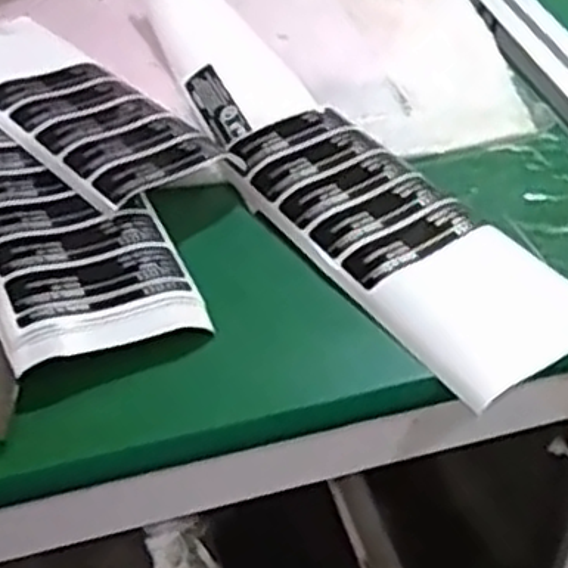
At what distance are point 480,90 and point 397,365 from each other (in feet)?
0.800

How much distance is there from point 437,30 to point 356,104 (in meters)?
0.101

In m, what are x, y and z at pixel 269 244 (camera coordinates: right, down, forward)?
(-0.008, -0.021, 0.525)

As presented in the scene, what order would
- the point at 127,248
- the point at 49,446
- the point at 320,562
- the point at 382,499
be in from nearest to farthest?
1. the point at 49,446
2. the point at 127,248
3. the point at 320,562
4. the point at 382,499

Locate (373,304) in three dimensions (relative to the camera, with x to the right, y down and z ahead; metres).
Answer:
(0.044, 0.010, 0.476)

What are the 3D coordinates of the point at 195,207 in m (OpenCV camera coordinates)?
(-0.050, -0.043, 0.559)

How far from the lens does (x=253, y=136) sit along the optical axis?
1.851 feet

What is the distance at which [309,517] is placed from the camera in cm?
122.4

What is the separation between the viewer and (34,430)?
0.425 meters

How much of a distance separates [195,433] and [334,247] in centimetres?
13.0

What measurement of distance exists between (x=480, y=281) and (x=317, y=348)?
86 millimetres

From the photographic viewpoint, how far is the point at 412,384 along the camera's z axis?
446 millimetres

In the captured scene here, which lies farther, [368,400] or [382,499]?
[382,499]

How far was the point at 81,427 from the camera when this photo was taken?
42.8 cm

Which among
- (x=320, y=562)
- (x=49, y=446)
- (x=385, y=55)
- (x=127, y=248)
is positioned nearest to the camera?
(x=49, y=446)

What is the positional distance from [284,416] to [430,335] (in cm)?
8.0

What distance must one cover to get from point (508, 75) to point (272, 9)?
17.1 centimetres

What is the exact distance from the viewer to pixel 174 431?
1.394ft

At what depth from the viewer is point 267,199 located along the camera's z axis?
54.1 centimetres

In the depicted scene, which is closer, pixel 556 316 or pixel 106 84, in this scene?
pixel 556 316

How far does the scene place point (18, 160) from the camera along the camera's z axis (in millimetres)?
543

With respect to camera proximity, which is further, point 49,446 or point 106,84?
point 106,84

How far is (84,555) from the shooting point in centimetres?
124.7
